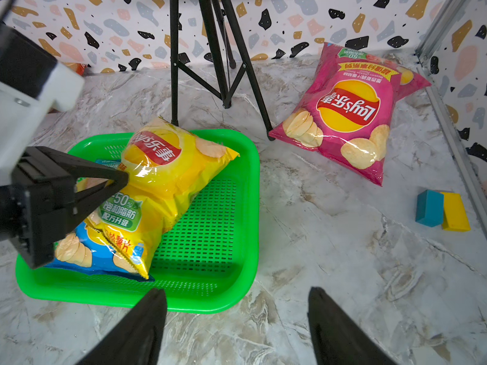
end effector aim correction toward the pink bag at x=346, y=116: 0.190 m right, 0.023 m up
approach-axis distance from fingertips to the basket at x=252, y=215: 0.182 m
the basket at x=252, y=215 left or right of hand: Right
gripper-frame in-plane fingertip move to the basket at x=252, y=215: 0.021 m right, 0.084 m down
